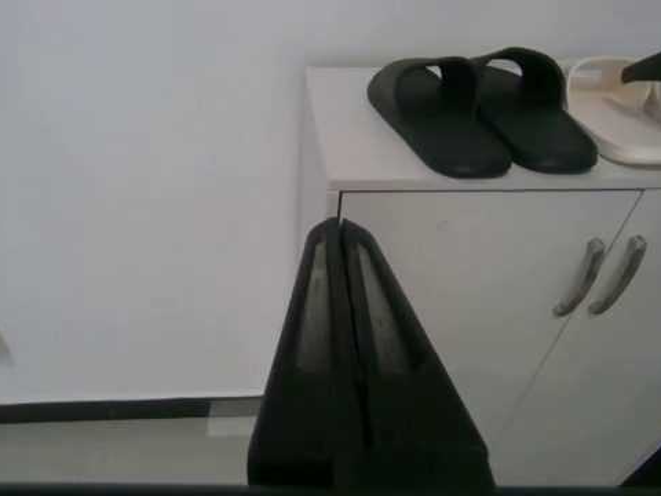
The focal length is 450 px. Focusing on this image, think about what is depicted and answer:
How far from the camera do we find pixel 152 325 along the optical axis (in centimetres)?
67.2

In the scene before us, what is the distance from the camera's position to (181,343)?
0.703 m

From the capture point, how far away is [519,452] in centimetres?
57.0

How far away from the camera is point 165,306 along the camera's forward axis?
0.652m

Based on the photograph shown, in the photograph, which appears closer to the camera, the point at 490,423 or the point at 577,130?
the point at 577,130

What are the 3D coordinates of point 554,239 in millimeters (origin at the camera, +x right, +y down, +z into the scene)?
(164, -7, 338)

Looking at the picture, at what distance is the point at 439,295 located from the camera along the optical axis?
35.7 centimetres

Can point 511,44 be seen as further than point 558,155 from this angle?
Yes

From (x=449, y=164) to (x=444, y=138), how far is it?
0.030 m

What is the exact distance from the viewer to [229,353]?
2.399 feet

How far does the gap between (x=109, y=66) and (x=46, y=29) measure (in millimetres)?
64

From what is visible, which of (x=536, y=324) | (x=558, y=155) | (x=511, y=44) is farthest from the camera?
(x=511, y=44)

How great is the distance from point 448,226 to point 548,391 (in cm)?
28.0

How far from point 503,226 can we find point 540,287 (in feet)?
0.273

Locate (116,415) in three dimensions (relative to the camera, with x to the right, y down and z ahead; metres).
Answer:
(-0.391, 0.305, 0.782)

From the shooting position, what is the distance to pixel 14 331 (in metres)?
0.644

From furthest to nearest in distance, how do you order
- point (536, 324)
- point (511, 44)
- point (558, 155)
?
point (511, 44)
point (536, 324)
point (558, 155)

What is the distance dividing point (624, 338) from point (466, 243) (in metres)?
0.229

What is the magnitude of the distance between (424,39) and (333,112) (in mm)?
199

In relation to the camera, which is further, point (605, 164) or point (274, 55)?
point (274, 55)

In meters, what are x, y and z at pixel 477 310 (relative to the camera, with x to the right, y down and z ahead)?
(0.120, 0.052, 0.377)

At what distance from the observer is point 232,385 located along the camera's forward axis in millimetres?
786

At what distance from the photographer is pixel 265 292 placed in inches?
25.87
